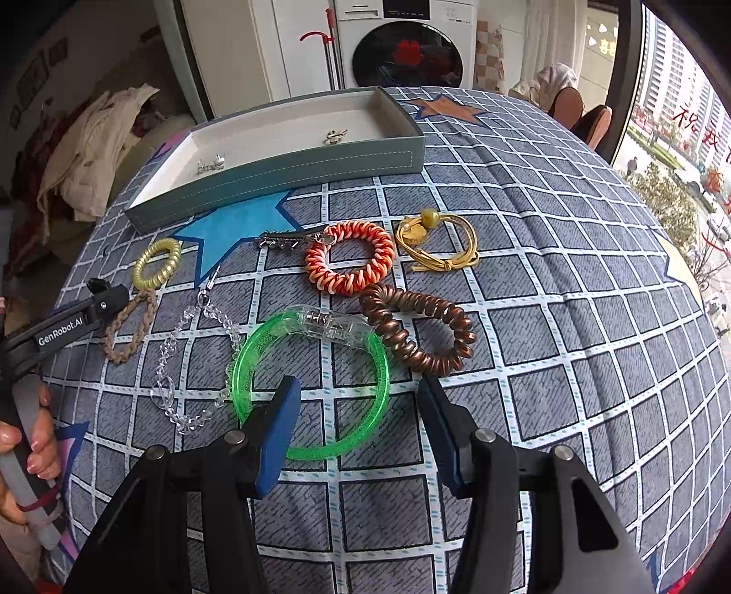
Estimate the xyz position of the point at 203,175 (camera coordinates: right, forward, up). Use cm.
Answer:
(-17.8, 26.0, 15.8)

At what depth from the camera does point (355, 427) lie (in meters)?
0.12

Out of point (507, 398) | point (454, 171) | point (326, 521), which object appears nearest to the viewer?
point (326, 521)

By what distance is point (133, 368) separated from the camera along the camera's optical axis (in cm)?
14.3

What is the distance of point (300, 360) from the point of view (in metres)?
0.14

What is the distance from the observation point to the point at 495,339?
13.5 cm

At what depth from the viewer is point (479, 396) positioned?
0.401ft

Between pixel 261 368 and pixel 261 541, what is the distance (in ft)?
0.30

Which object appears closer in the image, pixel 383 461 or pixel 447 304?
pixel 383 461

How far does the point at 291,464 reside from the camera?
112 millimetres

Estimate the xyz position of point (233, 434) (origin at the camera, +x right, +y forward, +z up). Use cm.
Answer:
(-3.8, 7.5, -3.8)

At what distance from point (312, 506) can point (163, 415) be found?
3.88 inches

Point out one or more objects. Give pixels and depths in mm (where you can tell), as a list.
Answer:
- translucent green plastic bangle [315, 384]
- shallow teal tray [293, 172]: 206 mm

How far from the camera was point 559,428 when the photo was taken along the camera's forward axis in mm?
106

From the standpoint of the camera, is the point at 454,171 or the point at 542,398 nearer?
the point at 542,398

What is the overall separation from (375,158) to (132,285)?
23.4cm

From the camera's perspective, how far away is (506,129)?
0.940 feet

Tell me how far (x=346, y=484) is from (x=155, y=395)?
123 millimetres
